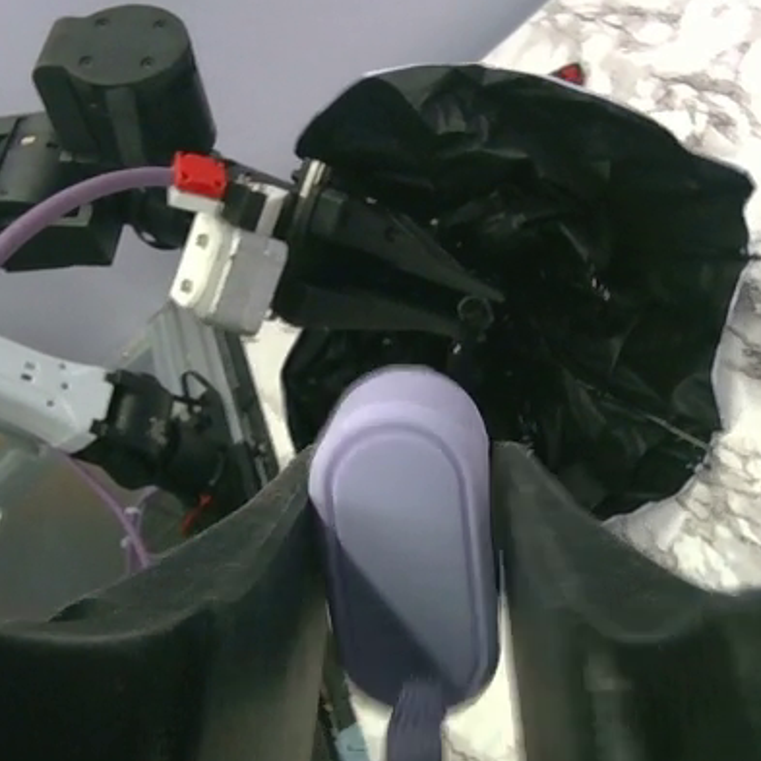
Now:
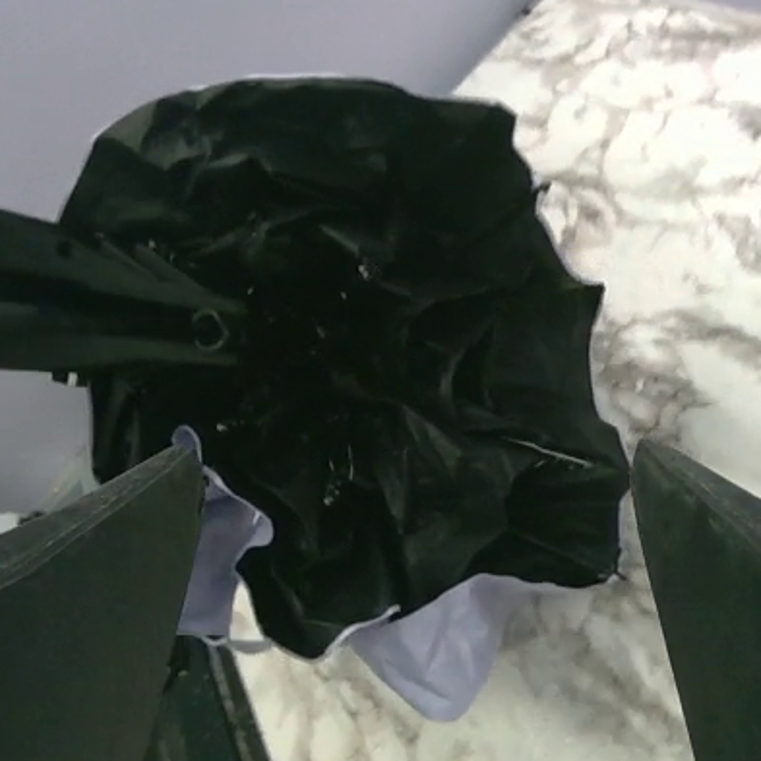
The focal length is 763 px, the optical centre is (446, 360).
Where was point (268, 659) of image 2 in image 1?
hidden
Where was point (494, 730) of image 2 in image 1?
hidden
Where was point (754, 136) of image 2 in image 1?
out of view
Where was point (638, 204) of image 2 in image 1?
out of view
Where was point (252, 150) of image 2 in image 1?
moved
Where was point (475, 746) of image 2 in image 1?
hidden
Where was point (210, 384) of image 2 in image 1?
moved
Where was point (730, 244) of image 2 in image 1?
out of view
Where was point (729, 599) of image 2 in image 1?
on the gripper
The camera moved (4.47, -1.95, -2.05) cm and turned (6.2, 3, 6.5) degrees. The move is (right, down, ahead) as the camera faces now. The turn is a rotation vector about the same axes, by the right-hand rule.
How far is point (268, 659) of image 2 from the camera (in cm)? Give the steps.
In image 1: hidden, so can't triangulate
Estimated depth ≈ 62.7 cm
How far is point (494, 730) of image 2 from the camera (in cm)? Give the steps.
In image 1: hidden, so can't triangulate
Estimated depth ≈ 49.0 cm
